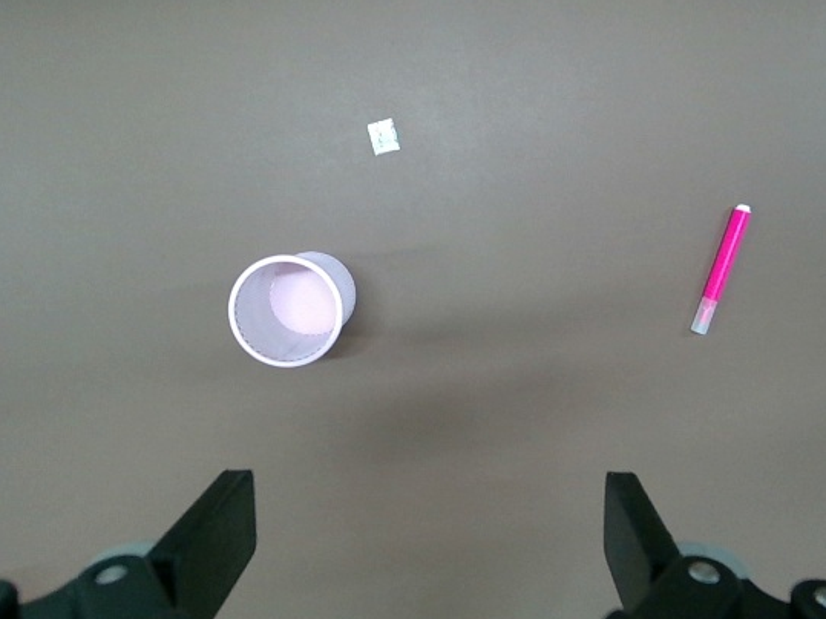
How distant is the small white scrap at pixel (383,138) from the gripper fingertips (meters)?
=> 0.432m
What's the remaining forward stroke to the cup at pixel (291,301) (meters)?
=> 0.384m
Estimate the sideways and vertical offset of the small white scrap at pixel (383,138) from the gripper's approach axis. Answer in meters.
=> left: 0.070m / up: 0.141m
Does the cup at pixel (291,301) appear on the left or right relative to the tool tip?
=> left
